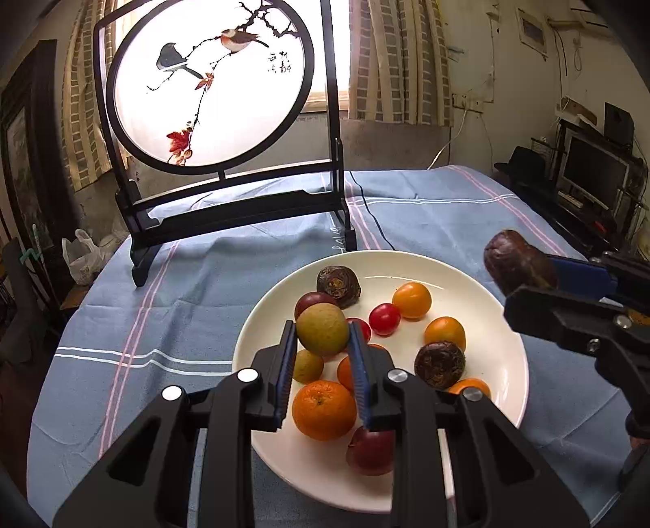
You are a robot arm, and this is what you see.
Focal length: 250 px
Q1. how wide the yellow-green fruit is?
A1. ~2.3 cm.

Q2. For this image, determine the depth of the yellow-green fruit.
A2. ~10.8 cm.

